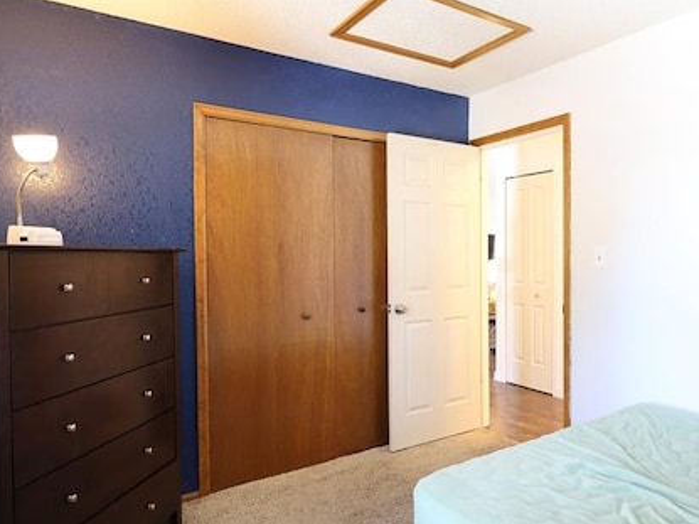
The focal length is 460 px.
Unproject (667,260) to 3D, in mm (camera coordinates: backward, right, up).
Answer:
(-2108, 1602, 9)

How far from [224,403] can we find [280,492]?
1.89 feet

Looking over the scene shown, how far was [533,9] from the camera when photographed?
6.85 feet

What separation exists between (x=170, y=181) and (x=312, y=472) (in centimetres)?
185

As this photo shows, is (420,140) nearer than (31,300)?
No

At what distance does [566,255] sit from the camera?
264 centimetres

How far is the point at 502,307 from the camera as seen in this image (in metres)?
4.75

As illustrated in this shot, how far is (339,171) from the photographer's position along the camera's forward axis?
119 inches

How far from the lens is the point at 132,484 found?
1968mm

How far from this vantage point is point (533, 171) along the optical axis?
4.39 m

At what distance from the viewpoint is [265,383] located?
2.83 metres

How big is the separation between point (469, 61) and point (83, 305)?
234cm

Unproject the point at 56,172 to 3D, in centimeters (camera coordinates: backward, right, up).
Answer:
(-234, -130, 40)

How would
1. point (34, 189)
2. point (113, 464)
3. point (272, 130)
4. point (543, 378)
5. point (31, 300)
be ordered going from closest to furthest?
point (31, 300), point (113, 464), point (34, 189), point (272, 130), point (543, 378)

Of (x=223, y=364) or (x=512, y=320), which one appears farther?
(x=512, y=320)

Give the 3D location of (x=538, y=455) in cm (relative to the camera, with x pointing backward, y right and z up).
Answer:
(-161, 70, -71)

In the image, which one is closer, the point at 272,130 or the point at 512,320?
the point at 272,130

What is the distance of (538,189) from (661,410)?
2.77 meters

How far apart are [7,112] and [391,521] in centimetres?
253

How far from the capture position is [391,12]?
223 cm

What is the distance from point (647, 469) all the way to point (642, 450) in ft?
0.57

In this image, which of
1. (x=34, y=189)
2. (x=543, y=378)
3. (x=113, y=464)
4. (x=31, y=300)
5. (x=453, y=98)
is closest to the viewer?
(x=31, y=300)

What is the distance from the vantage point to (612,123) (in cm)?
238
